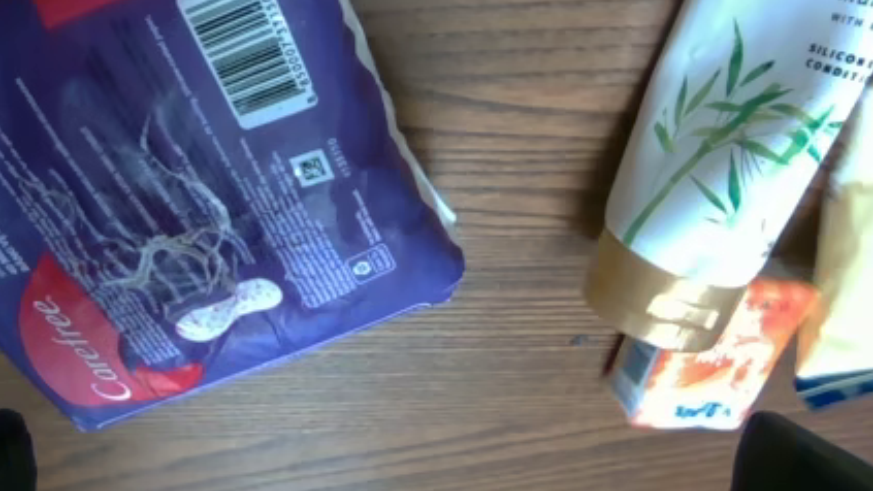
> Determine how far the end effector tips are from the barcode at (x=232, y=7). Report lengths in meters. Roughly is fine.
about 0.09 m
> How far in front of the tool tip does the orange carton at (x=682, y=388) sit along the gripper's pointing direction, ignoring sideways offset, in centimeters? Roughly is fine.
about 14 cm
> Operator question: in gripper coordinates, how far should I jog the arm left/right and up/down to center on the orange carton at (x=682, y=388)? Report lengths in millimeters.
124 mm to the right; 106 mm down
